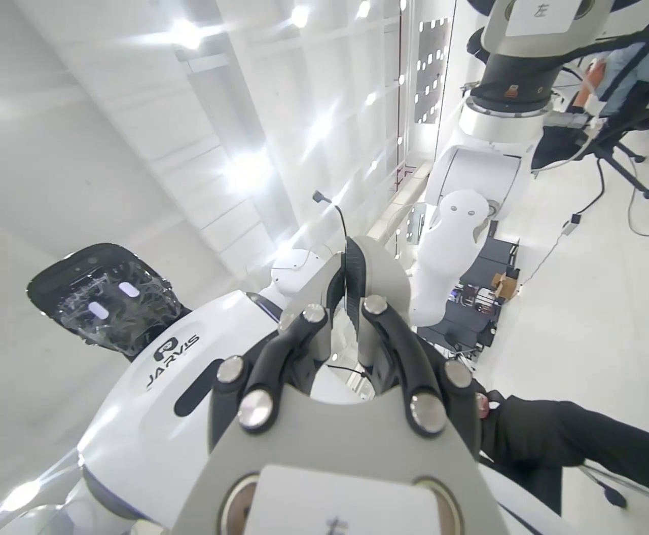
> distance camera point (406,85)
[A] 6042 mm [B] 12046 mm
A
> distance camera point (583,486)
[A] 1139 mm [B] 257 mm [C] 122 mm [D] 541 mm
A
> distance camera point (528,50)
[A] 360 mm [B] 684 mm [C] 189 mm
C
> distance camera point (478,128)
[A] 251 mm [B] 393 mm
A
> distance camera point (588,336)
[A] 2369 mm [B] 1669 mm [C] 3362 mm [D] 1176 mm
B
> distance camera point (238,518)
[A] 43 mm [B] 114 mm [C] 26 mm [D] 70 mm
A
